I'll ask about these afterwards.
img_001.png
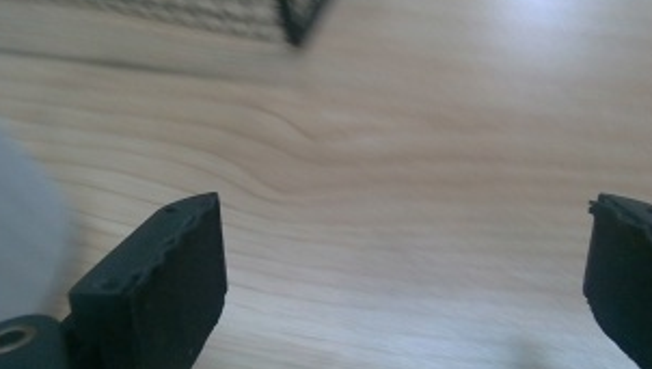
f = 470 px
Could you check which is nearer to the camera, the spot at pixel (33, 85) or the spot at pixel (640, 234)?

The spot at pixel (640, 234).

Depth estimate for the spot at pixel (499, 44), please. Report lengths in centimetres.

Roughly 19.2 cm.

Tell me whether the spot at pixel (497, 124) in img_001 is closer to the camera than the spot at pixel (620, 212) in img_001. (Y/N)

N.

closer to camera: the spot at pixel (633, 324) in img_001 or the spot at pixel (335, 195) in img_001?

The spot at pixel (633, 324) in img_001.

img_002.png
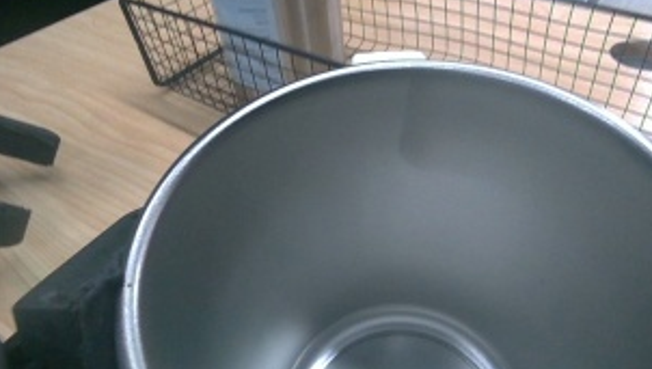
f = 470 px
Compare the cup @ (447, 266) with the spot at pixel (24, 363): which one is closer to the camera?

The spot at pixel (24, 363).

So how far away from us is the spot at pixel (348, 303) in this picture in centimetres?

Roughly 10.9 cm.

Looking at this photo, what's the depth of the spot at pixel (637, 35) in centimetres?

Roughly 39.6 cm.

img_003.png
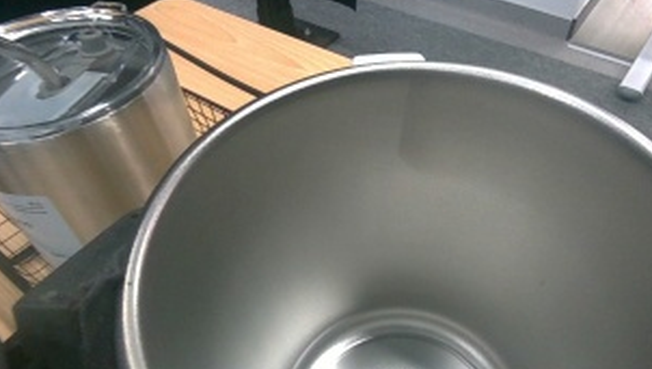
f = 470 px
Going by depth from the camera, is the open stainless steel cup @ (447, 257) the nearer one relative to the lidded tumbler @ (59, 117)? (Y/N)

Y.

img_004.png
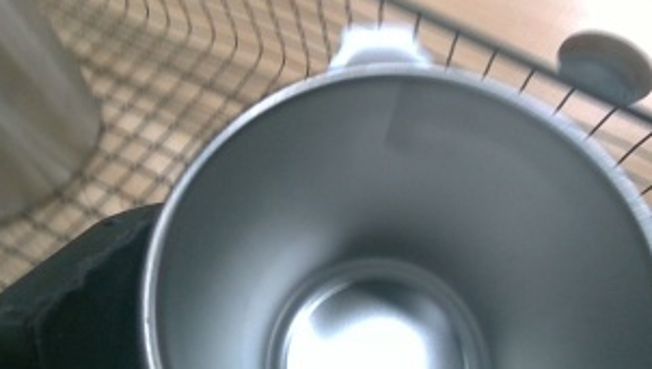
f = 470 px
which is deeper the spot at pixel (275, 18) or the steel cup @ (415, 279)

The spot at pixel (275, 18).

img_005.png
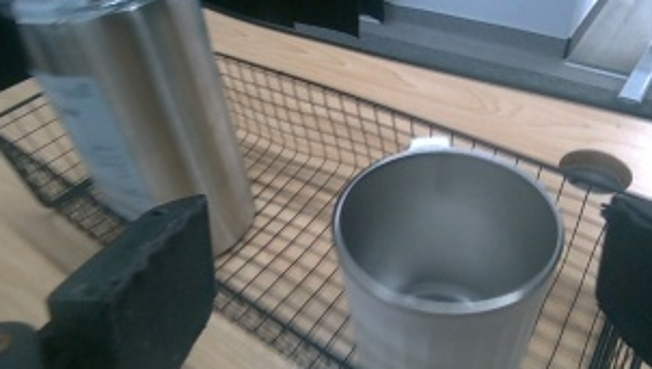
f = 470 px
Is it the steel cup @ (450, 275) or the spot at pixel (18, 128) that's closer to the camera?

The steel cup @ (450, 275).

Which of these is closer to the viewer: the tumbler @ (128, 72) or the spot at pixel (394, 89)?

The tumbler @ (128, 72).

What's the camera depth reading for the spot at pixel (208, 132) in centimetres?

Roughly 26.7 cm.

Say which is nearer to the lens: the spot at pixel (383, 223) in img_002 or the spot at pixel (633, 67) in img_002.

The spot at pixel (383, 223) in img_002.

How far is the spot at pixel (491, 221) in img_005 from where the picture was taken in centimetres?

Roughly 21.6 cm.

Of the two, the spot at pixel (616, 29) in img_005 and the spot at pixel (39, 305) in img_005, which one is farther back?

The spot at pixel (616, 29) in img_005.

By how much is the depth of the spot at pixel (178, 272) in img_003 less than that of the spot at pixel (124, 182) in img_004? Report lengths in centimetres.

13.0 cm.

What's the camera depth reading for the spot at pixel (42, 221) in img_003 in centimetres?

Roughly 19.1 cm.

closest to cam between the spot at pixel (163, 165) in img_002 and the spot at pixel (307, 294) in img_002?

The spot at pixel (307, 294) in img_002.

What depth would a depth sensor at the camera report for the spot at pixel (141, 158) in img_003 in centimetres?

Roughly 19.0 cm.

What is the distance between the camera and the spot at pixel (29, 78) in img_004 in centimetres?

Roughly 17.2 cm.

